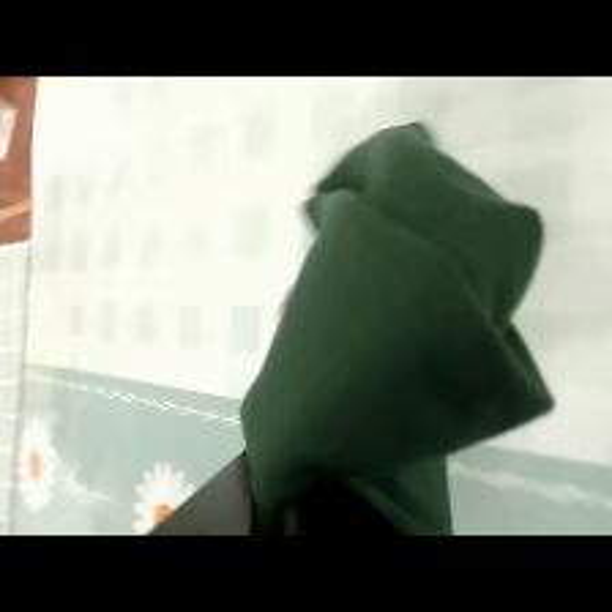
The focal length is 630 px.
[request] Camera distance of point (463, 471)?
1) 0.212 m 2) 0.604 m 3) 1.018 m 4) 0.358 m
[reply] 4
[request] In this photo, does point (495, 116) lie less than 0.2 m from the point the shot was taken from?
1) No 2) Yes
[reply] 1
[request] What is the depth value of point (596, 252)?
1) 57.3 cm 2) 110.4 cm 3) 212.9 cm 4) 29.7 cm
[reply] 4
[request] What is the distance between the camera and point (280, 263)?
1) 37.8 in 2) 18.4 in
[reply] 2
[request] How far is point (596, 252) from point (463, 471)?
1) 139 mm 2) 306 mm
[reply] 1
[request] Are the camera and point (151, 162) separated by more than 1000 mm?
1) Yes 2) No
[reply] 2
